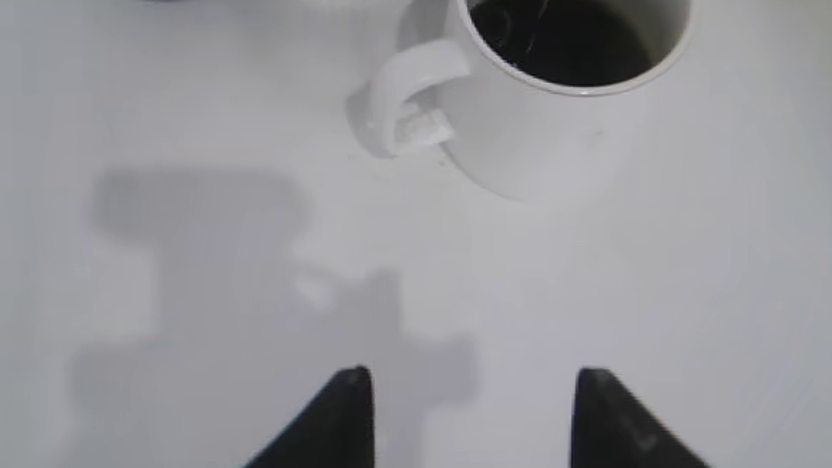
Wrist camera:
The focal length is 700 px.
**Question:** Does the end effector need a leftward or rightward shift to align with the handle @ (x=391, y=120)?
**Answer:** left

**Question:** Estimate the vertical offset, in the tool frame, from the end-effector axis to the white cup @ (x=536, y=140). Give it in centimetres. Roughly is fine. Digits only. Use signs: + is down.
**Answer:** -2

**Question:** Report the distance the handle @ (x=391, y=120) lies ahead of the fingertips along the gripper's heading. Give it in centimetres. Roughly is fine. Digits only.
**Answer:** 14

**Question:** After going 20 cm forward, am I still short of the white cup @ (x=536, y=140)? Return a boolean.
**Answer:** False

